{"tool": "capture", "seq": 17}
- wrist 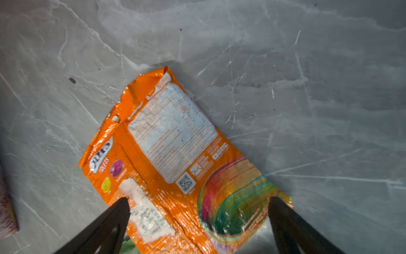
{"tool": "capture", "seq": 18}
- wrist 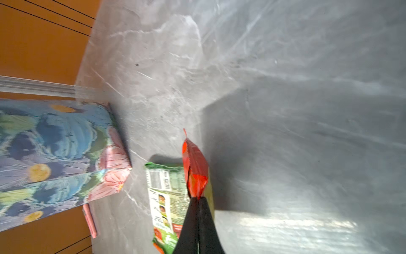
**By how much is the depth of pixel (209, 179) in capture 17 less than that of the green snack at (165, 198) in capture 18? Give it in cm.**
10.8

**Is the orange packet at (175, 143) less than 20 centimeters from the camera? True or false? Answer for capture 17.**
True.

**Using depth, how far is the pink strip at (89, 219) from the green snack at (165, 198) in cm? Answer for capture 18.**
53.5

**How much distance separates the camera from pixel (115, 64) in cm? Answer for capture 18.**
37.1

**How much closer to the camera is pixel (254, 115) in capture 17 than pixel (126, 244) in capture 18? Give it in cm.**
22.1

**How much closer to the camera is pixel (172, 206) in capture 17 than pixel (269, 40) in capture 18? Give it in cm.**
2.2

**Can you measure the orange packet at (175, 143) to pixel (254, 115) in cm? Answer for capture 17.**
7.3

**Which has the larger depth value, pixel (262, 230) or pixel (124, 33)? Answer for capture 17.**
pixel (124, 33)

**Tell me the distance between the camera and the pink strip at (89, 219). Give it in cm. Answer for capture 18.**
53.9

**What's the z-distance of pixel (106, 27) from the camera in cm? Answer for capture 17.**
16.4

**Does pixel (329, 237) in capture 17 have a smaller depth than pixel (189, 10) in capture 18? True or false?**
True.

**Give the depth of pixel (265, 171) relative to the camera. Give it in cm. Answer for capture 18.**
13.7

